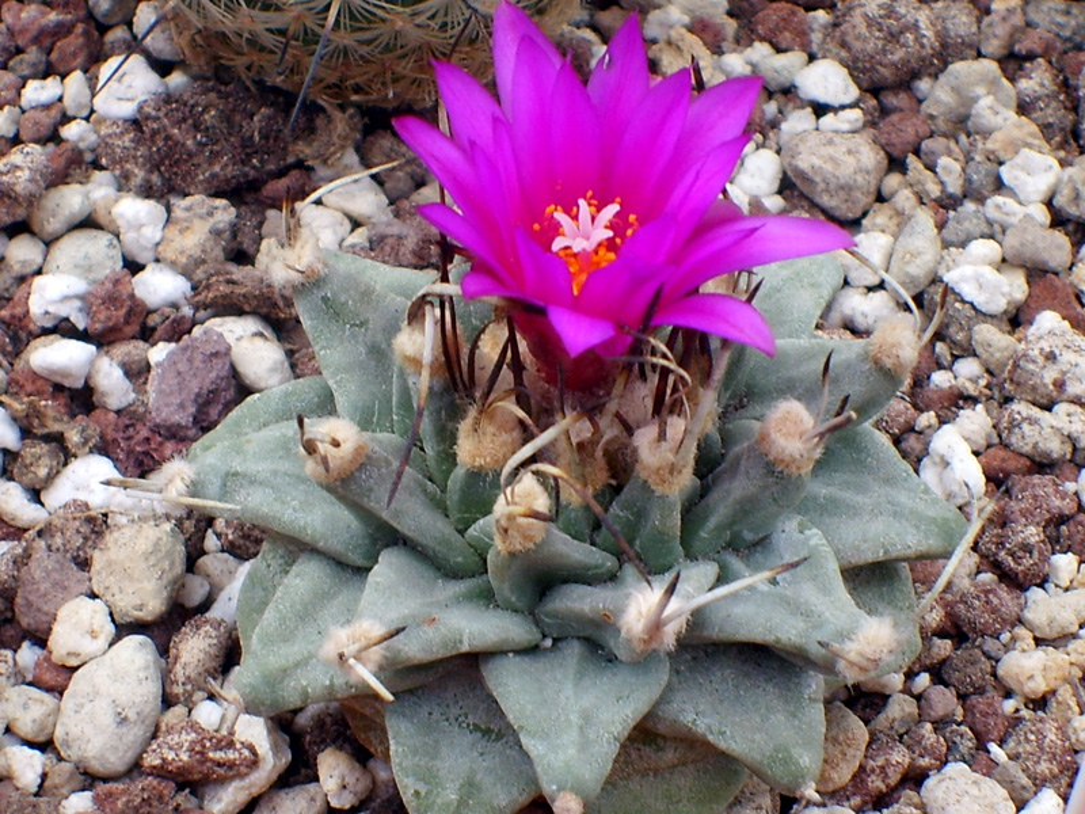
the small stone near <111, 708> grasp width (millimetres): 8
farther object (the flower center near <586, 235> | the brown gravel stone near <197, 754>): brown gravel stone
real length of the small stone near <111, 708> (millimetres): 12
